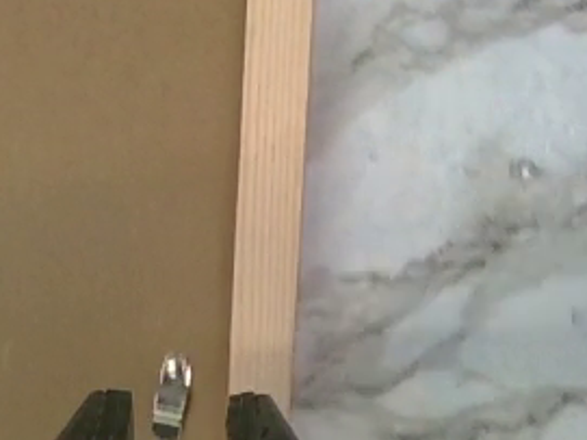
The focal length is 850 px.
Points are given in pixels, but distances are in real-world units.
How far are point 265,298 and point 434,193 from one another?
0.05 meters

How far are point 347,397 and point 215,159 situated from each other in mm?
70

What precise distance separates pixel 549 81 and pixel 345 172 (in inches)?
2.13

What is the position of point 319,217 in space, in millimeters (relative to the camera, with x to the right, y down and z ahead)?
(6, 0, 221)

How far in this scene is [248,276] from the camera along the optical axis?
20.5 centimetres

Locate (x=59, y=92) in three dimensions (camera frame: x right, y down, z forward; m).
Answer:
(-0.059, -0.032, 0.215)

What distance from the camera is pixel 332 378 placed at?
221 mm

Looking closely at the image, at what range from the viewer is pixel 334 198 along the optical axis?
221 millimetres

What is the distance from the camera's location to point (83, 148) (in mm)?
215

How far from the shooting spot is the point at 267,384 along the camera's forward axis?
0.20 meters

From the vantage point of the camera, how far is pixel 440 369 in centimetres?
22.0

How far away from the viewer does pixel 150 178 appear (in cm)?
21.4

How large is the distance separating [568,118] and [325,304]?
0.07 meters

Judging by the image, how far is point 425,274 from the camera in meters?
0.22

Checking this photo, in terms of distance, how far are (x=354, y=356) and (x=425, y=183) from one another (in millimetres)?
48

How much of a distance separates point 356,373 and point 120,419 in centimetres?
10.8

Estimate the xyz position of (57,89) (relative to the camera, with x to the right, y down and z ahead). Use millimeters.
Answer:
(-60, -33, 215)

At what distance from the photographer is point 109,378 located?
0.704 ft
